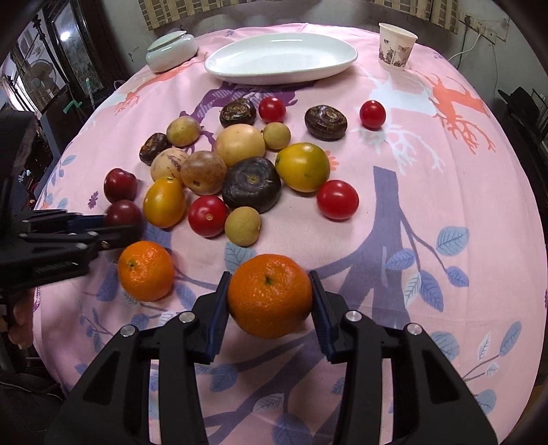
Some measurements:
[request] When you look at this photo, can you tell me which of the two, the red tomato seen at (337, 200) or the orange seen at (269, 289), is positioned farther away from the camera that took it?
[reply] red tomato
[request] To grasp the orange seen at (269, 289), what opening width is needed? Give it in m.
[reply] 0.040
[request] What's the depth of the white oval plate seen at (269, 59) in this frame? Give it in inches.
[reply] 11.6
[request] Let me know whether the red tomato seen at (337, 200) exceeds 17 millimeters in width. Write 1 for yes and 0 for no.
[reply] 1
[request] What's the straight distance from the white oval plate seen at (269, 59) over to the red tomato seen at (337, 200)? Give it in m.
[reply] 0.321
